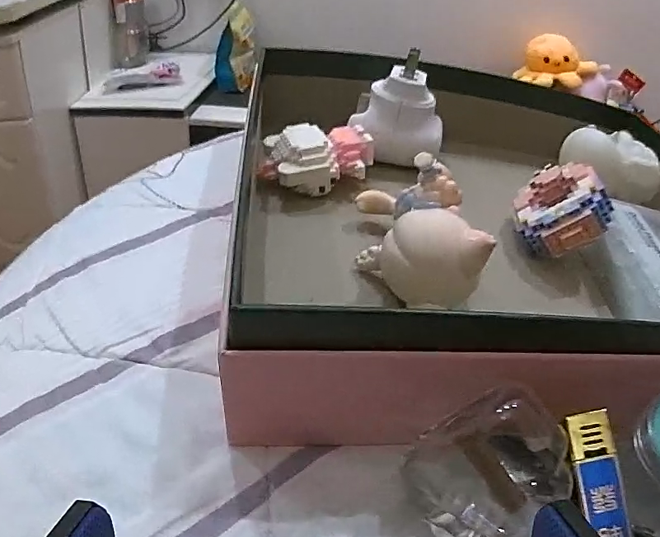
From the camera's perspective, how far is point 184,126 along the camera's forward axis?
1.073 metres

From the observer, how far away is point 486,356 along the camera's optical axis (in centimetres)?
13.4

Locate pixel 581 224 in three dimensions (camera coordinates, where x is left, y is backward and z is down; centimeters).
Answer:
(-11.9, -22.1, -2.5)

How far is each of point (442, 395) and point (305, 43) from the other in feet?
4.364

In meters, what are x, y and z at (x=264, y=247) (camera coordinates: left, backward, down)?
(0.029, -0.226, -0.010)

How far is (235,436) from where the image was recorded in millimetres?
150

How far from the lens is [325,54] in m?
0.302

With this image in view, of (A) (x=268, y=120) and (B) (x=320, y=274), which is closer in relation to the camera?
(B) (x=320, y=274)

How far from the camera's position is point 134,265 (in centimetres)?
21.3

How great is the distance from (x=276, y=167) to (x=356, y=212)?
0.047 metres

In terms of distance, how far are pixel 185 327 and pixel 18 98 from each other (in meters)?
0.984

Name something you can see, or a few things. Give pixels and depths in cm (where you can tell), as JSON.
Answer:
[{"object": "clear bottle", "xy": [488, 468]}, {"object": "blue lighter", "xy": [603, 484], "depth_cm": 12.4}, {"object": "striped bed quilt", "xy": [183, 476], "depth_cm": 14.0}]

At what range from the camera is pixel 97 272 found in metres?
0.206

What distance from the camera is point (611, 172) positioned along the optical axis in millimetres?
282

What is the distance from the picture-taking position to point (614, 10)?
3.608 ft

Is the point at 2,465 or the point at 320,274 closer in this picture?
the point at 2,465

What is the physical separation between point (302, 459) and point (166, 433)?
1.77 inches

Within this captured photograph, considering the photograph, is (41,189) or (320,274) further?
(41,189)
